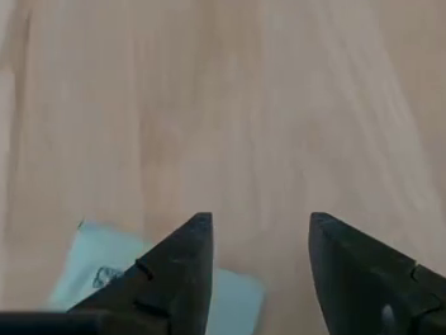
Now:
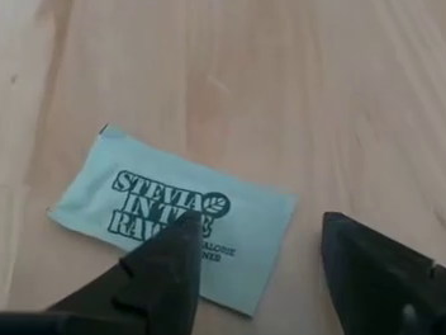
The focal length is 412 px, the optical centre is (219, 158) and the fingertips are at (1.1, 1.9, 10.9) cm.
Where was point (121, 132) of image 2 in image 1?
[96, 224]
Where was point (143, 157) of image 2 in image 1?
[115, 246]
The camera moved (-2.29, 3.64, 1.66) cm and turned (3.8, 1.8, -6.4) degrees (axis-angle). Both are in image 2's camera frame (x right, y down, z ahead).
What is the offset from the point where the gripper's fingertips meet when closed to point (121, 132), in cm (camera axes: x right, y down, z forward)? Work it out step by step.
Same point in image 1: (96, 224)
Lens distortion: small
Corrected for the turn = (96, 224) rotated by (-3.8, -1.8, 6.4) degrees = (72, 238)
Disparity in y = 238 − 132 = 106 px
Pixels from centre = 238 − 158 = 80 px
Depth = (focal length × move down − pixels from centre × move ahead) ÷ disparity = (412 × 3.64 − 80 × 1.66) ÷ 106 = (1499.68 − 132.8) ÷ 106 = 1366.88 ÷ 106 = 12.9 cm
Right of the camera = (x − centre x) × depth ÷ focal length = (121 − 219) × 12.9 ÷ 412 = -3.1 cm
Down from the camera = (y − centre y) × depth ÷ focal length = (132 − 158) × 12.9 ÷ 412 = -0.8 cm
From the fingertips = (right, down, depth) − fingertips = (-3.1, -0.8, 12.9) − (1.1, 1.9, 10.9) = (-4.2, -2.7, 2.0) cm
Between the fingers? no
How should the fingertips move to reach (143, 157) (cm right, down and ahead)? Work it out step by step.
Same point in image 1: (115, 246)
Lens distortion: small
Corrected for the turn = (115, 246) rotated by (-3.8, -1.8, 6.4) degrees = (88, 263)
Disparity in y = 263 − 157 = 106 px
Pixels from centre = 263 − 158 = 105 px
Depth = (focal length × move down − pixels from centre × move ahead) ÷ disparity = (412 × 3.64 − 105 × 1.66) ÷ 106 = (1499.68 − 174.3) ÷ 106 = 1325.38 ÷ 106 = 12.5 cm
Right of the camera = (x − centre x) × depth ÷ focal length = (143 − 219) × 12.5 ÷ 412 = -2.3 cm
Down from the camera = (y − centre y) × depth ÷ focal length = (157 − 158) × 12.5 ÷ 412 = 0.0 cm
From the fingertips = (right, down, depth) − fingertips = (-2.3, 0.0, 12.5) − (1.1, 1.9, 10.9) = (-3.4, -1.9, 1.6) cm
Between the fingers? no
